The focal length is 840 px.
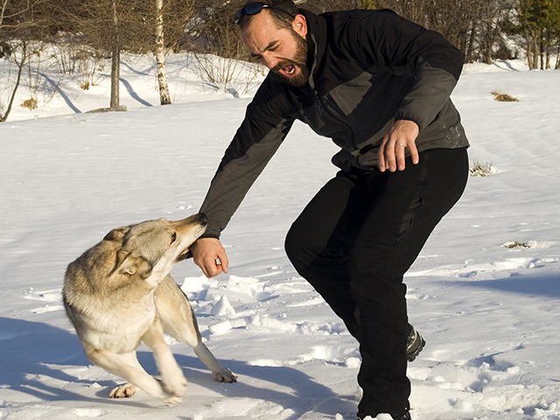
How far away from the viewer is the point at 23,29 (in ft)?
111

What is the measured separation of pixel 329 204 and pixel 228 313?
239 centimetres

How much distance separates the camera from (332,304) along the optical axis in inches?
151

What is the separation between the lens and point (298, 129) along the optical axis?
19.3 m

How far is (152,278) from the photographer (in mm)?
4173

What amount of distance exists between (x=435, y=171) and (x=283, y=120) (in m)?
0.81

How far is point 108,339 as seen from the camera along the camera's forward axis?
4001 millimetres

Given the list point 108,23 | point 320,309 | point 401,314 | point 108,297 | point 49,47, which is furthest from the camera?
point 49,47

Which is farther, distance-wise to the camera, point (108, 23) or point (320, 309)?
point (108, 23)

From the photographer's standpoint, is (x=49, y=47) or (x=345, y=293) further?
(x=49, y=47)

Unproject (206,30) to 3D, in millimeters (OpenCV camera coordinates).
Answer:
(-3160, -7766, 36462)

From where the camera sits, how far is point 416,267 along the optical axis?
7.57 m

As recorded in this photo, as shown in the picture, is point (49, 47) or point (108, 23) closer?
point (108, 23)

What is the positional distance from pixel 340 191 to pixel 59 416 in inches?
62.8

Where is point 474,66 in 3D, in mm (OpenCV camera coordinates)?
(8116, -5972, 35862)

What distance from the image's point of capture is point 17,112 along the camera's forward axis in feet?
96.7

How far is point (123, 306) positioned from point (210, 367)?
65 centimetres

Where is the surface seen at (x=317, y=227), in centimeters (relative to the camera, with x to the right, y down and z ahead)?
(16, 8, 375)

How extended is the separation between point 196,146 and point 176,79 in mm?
15194

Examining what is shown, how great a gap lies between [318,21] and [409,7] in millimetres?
36059

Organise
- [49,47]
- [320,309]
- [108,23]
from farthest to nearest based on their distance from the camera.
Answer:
[49,47] → [108,23] → [320,309]

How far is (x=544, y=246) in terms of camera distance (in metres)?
8.03

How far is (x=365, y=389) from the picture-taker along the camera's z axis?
3.28 m
